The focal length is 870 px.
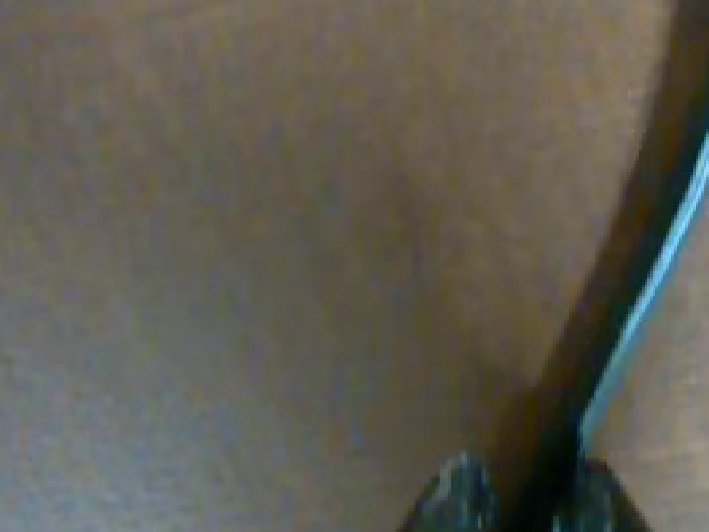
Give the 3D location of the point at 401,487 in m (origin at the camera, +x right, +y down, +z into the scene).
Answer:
(0.006, 0.026, 0.107)

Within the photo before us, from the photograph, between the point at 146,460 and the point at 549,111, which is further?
the point at 146,460

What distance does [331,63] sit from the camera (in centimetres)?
10.0

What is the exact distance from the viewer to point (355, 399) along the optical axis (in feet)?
0.35

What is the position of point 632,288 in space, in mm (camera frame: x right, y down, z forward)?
(30, 3, 93)

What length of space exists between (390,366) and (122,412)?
0.118 feet

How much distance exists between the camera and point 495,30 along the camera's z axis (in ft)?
0.30

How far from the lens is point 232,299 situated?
0.11 meters

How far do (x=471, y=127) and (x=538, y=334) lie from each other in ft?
0.08

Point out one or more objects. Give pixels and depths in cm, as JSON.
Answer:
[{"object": "charger", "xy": [683, 197], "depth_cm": 8.9}]

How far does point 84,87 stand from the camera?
0.367 feet

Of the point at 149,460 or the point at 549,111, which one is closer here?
the point at 549,111

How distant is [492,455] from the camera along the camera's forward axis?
10.2cm

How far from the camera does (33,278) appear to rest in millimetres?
119

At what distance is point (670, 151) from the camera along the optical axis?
0.290 feet

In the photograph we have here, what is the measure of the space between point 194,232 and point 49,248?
20 mm

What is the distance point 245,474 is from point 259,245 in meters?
0.03
